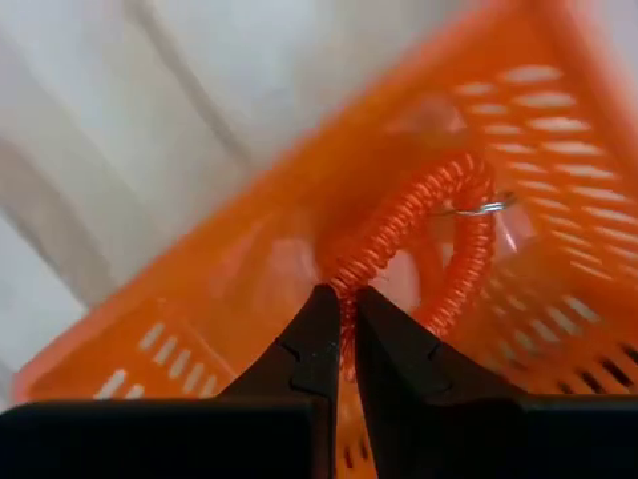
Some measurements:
The camera sees point (271, 362) at a depth of 6.8 cm.
The camera sees point (572, 166) at a depth of 10.9 cm.
The camera sees point (529, 278) at a depth of 15.2 cm.
The camera sees point (546, 281) at a depth of 15.2 cm.
The camera sees point (243, 294) at a depth of 15.7 cm.
The camera sees point (553, 77) at a depth of 9.2 cm.
